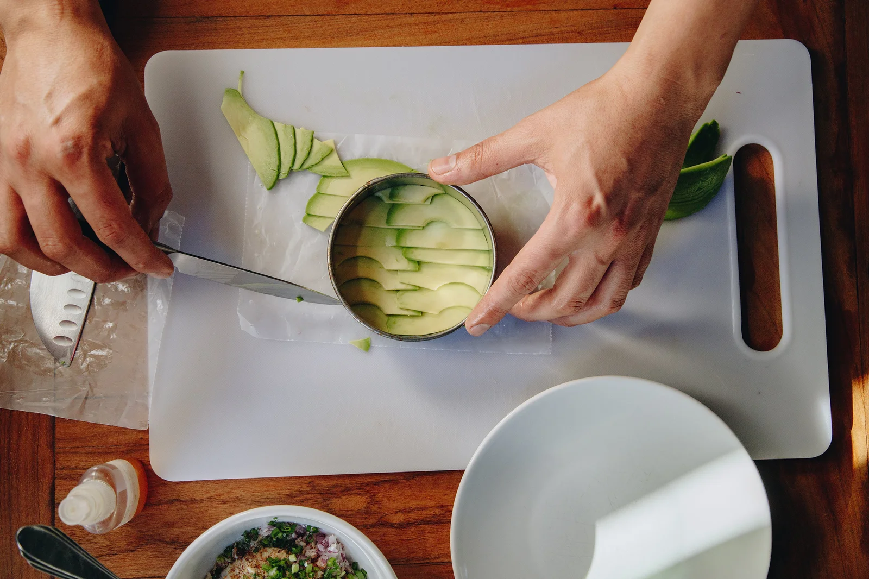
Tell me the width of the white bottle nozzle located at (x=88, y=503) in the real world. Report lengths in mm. About 22 mm.
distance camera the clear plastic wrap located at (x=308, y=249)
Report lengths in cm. About 45 cm.
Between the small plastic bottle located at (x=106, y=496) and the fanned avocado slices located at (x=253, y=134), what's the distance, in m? About 0.22 m.
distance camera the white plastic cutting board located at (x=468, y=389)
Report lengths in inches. About 17 in.
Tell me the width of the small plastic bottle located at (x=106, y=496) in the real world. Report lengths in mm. About 37 mm.
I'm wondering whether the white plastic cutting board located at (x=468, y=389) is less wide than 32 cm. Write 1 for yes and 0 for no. 1
